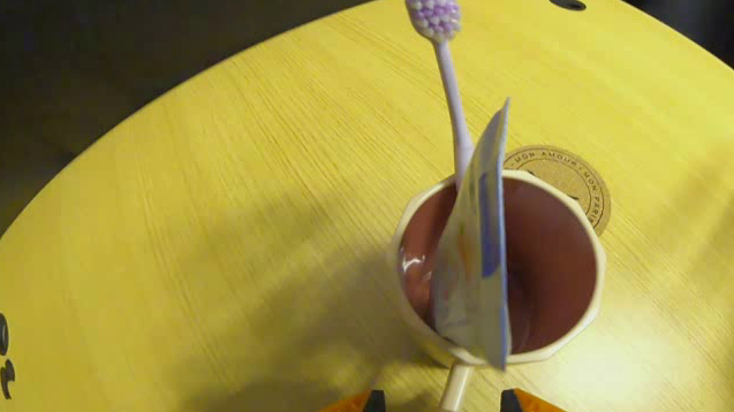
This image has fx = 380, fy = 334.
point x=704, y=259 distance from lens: 18.9 cm
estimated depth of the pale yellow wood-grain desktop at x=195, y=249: 25.2 cm
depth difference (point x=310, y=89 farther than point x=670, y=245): 12.3 cm
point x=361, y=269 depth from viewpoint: 22.7 cm
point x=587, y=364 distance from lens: 17.1 cm
